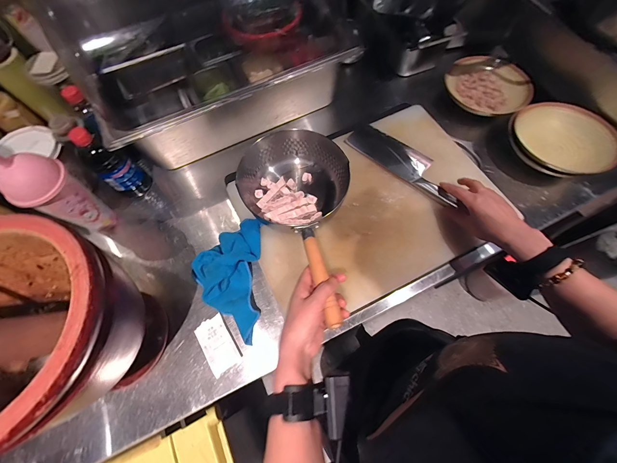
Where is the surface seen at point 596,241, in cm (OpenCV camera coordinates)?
(101.6, 3.7, 96.0)

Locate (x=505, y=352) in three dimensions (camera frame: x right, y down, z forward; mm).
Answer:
(184, 112, 253)

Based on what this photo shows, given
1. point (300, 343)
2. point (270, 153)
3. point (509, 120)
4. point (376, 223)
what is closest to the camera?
point (300, 343)

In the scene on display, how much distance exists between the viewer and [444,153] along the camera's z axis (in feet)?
1.957

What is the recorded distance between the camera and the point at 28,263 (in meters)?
0.356

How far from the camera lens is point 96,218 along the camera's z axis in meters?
0.523

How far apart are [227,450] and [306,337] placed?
0.604 meters

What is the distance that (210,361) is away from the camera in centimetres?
46.0

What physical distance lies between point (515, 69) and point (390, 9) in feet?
1.144

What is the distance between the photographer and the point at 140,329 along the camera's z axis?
1.311ft

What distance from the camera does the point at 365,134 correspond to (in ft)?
2.118

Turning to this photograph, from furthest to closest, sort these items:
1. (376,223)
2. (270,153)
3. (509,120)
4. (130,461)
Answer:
1. (130,461)
2. (509,120)
3. (376,223)
4. (270,153)

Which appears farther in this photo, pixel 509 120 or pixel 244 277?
pixel 509 120

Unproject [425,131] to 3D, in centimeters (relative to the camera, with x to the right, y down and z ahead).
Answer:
(26.1, -22.1, 60.5)

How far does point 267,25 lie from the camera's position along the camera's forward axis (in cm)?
56.5

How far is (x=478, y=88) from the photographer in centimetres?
66.2

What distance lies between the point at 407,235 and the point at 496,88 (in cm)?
45.9

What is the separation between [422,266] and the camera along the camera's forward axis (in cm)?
50.1

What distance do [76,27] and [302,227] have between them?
581 millimetres

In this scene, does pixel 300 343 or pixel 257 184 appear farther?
pixel 257 184

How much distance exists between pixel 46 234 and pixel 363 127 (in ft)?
1.953

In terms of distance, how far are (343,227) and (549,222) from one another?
429 mm

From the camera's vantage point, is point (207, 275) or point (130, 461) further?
point (130, 461)
